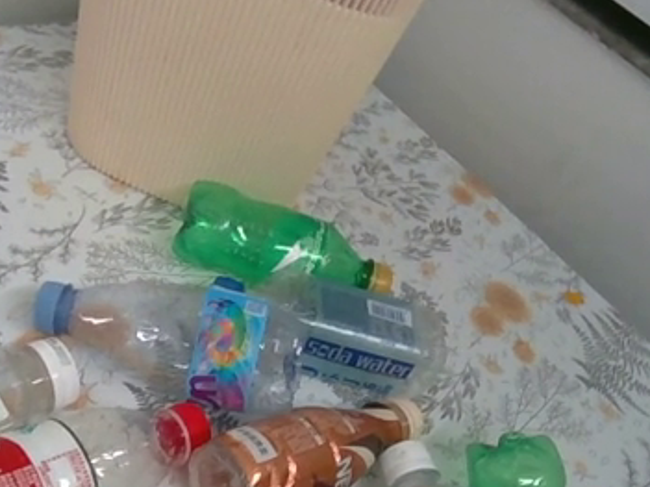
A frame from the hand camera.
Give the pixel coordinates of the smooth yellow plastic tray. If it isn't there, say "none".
none
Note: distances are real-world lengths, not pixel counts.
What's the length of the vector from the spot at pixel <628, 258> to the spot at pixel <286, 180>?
479 mm
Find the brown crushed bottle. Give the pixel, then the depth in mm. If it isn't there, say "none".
<299, 460>, 374 mm
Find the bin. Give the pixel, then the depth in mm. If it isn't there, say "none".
<245, 30>, 451 mm
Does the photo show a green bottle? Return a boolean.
True
